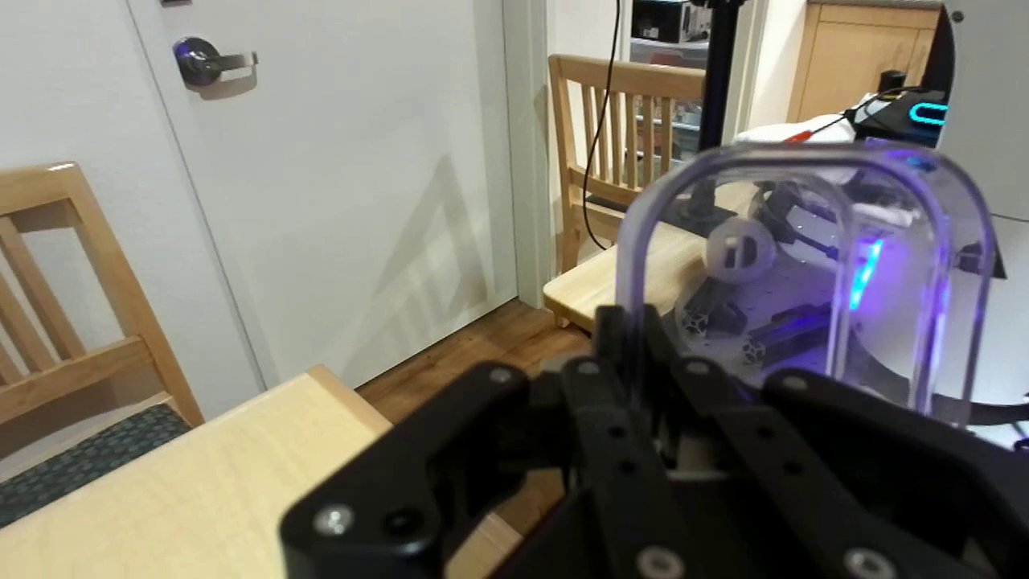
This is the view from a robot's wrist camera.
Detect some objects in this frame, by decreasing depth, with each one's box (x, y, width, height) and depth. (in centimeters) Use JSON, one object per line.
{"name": "wooden cabinet", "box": [788, 4, 150, 117], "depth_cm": 276.7}
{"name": "wooden chair", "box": [549, 55, 155, 218], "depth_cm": 149.2}
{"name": "white door", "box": [128, 0, 388, 387], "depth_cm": 148.6}
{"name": "metal door handle", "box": [174, 37, 84, 50], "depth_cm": 113.2}
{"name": "wooden chair", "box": [0, 162, 203, 264], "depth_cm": 91.7}

